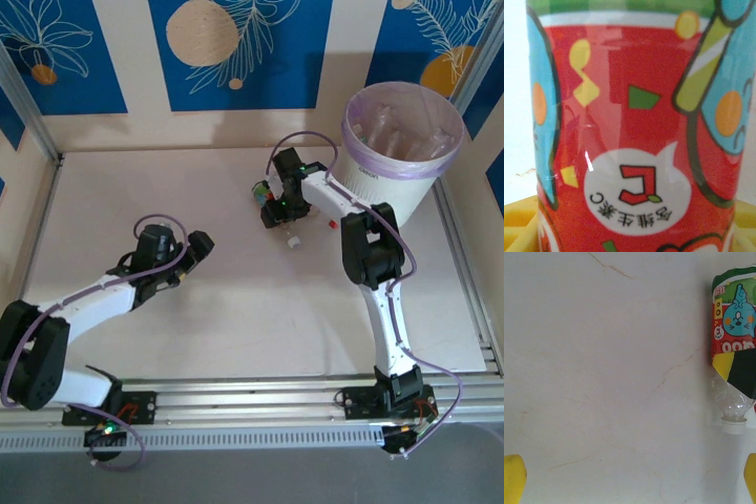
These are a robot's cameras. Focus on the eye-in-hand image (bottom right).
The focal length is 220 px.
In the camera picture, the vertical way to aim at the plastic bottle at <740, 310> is up.
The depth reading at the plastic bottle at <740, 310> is 25.1 cm.
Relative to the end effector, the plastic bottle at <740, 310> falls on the right.
